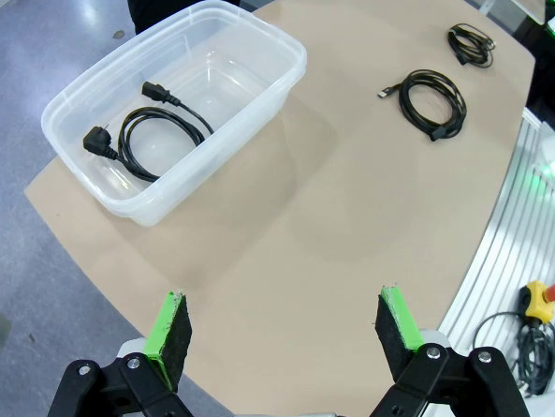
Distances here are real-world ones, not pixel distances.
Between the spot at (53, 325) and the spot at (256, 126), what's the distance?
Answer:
That's roughly 48.5 inches.
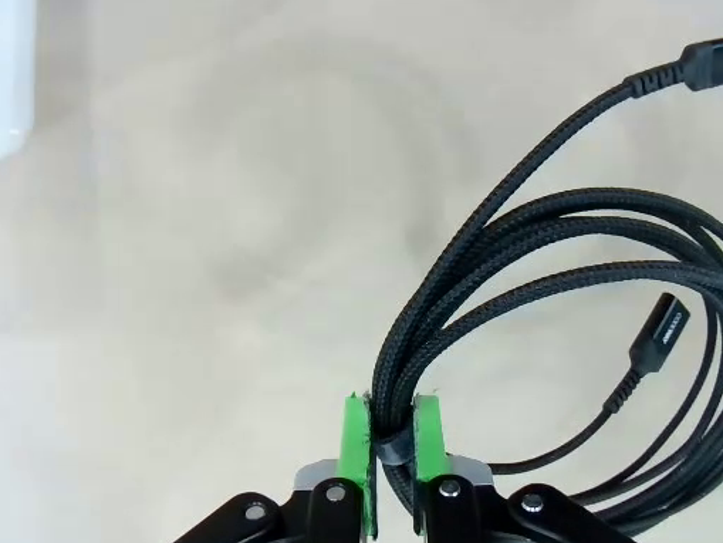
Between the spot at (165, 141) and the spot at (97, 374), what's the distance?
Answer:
That's roughly 5.6 inches.
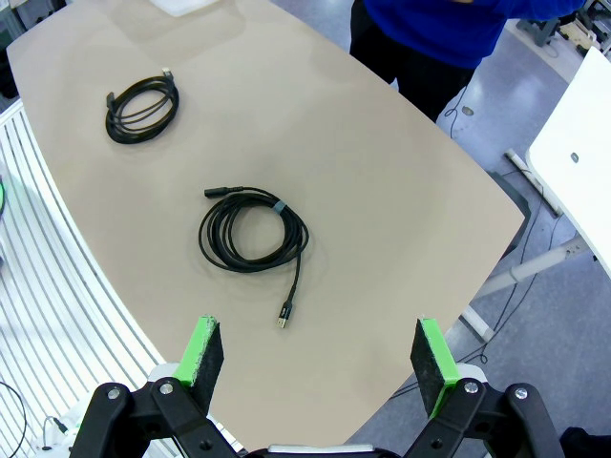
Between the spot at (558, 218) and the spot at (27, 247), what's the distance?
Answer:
That's roughly 93.4 inches.
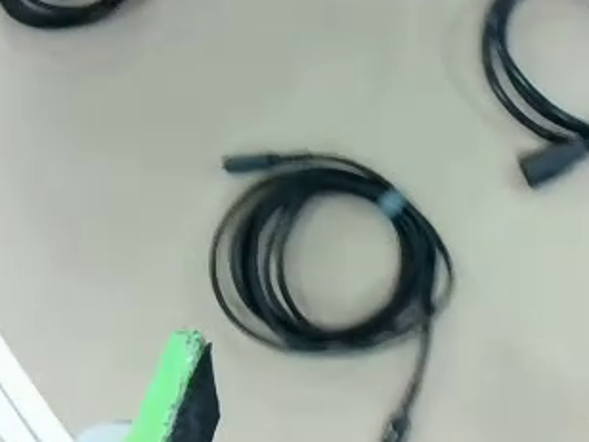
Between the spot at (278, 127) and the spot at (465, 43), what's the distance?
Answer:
That's roughly 5.8 inches.
